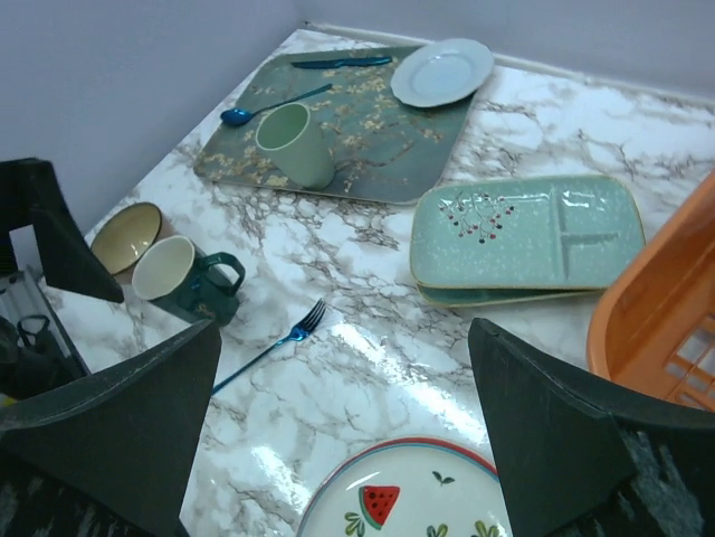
Prompt: The plate near column 440, row 73 is the target. Which way does the dark mug near column 174, row 276 have to move in the image to reach it, right or left?
Response: Right

Prompt: With respect to the tan bowl near column 140, row 224, what is the relative position of the dark mug near column 174, row 276 along the camera's left/right, up/down and forward/back axes?
Response: Right 12.1 cm, then down 7.7 cm, then back 16.0 cm

Prompt: Is the dark mug near column 174, row 276 thinner than 5 cm across?
Response: No

